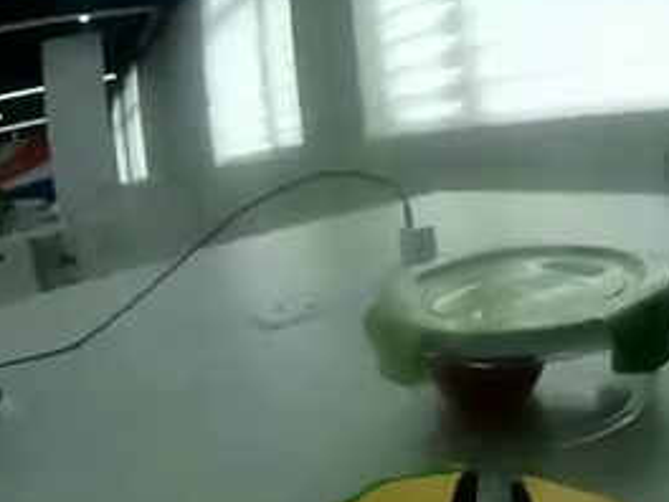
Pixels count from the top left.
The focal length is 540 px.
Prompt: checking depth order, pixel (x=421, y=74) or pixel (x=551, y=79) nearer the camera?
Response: pixel (x=551, y=79)

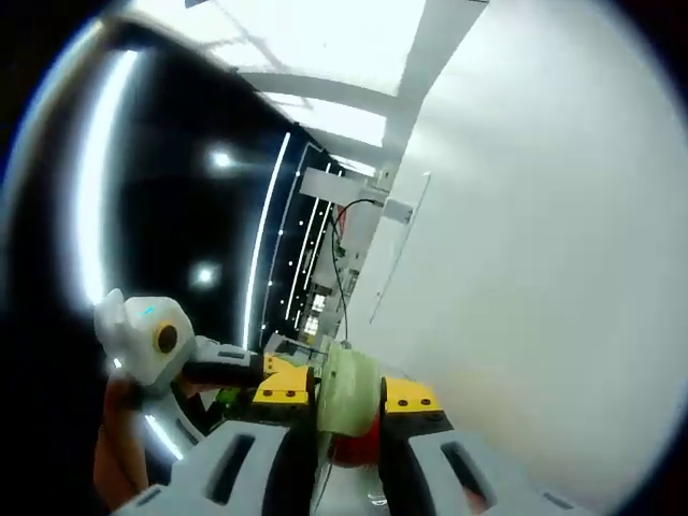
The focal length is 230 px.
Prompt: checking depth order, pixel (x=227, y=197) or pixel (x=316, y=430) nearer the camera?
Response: pixel (x=316, y=430)

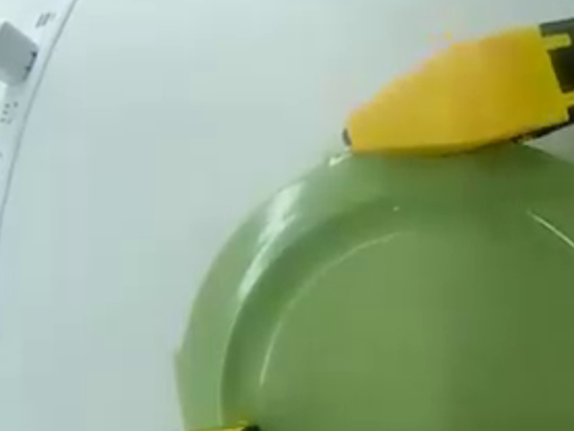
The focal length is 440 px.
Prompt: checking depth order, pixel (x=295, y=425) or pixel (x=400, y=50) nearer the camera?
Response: pixel (x=295, y=425)

